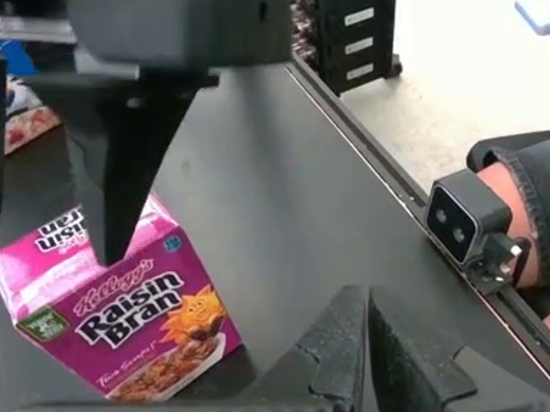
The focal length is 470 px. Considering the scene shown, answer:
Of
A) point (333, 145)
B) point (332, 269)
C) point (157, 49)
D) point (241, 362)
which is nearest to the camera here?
point (157, 49)

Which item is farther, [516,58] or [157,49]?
[516,58]

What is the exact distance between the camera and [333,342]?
0.072 metres

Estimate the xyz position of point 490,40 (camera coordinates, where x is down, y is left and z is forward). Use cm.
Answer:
(-64.2, -83.7, 174.6)

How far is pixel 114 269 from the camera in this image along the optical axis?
7.41 inches

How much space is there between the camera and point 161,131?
0.169m

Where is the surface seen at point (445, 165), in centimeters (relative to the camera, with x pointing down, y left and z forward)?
(-12.2, -51.8, 136.7)

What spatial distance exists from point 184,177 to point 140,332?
19.0cm

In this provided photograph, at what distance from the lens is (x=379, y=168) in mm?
363

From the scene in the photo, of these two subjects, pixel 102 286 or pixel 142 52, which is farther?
pixel 102 286

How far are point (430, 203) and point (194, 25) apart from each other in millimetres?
226

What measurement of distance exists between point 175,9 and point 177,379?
0.693 ft

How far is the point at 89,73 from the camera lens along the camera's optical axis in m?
0.131

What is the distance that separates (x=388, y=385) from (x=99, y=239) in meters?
0.122

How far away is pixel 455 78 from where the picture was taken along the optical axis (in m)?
1.625

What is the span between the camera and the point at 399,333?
76mm

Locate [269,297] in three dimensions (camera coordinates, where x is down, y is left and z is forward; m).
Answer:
(0.060, 0.003, 0.305)

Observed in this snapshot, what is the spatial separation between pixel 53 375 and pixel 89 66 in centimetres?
23.3

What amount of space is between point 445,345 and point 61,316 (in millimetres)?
159

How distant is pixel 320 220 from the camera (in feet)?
1.118

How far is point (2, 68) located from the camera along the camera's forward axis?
20.7 centimetres

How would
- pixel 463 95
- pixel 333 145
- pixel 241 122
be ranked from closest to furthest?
pixel 333 145
pixel 241 122
pixel 463 95

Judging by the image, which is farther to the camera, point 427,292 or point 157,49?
point 427,292
